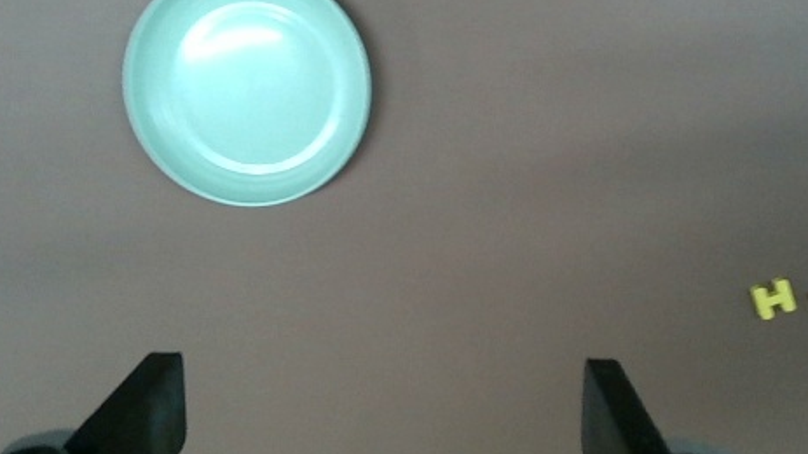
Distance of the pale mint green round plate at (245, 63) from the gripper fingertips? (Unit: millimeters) 445 millimeters
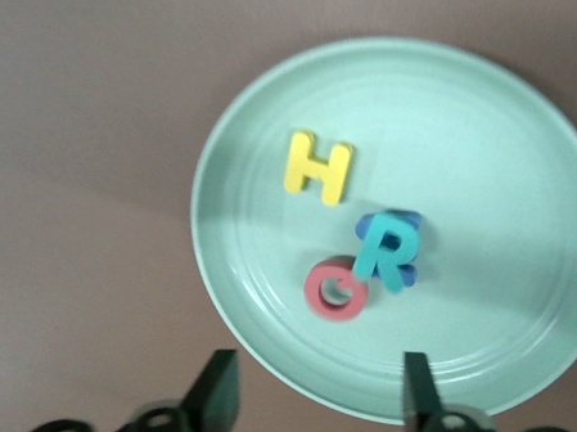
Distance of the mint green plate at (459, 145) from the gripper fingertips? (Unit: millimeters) 124 millimeters
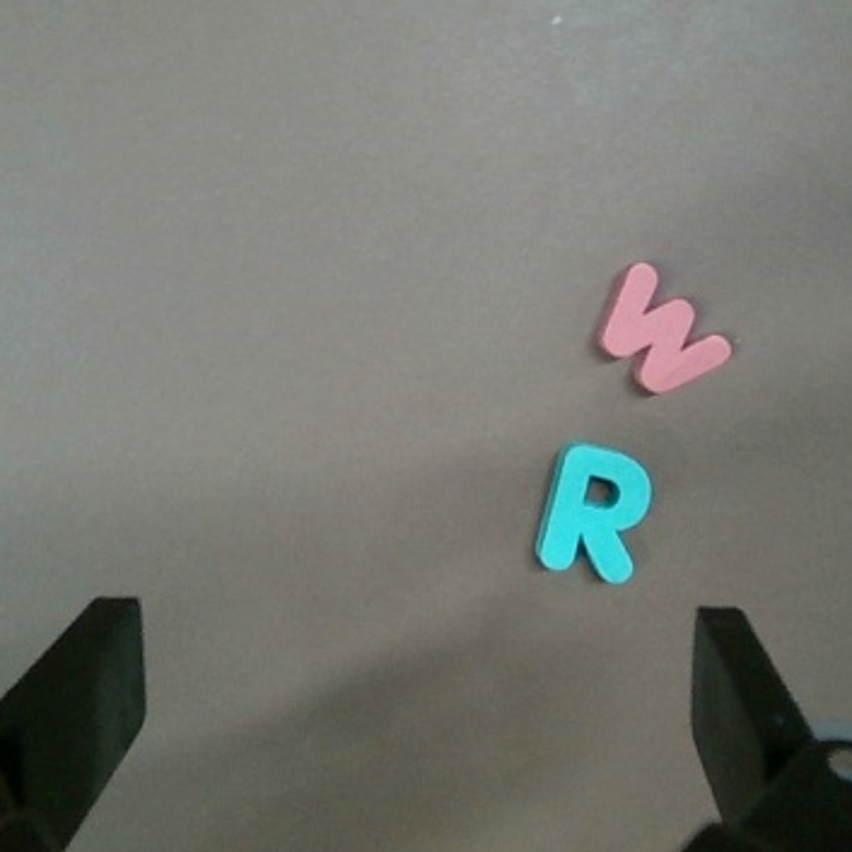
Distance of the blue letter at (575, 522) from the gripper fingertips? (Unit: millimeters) 91 millimeters
